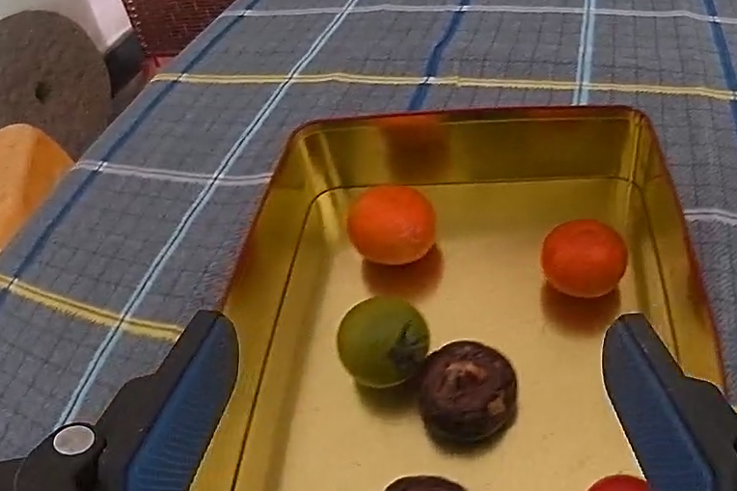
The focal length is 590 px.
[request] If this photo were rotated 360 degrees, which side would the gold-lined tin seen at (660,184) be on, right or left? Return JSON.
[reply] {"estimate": "right"}
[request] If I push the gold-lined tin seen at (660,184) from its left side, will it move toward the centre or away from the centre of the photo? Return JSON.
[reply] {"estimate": "away from the centre"}
